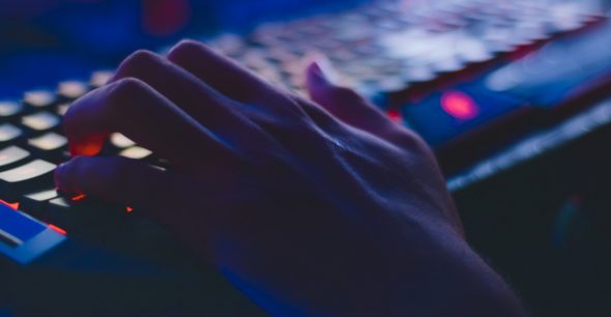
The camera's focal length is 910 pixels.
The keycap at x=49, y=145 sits 31.3 cm from the camera.
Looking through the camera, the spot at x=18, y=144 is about 31.1 cm away.
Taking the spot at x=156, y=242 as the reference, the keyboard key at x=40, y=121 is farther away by 4.4 cm.
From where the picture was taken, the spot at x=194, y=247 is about 28.6 cm away.
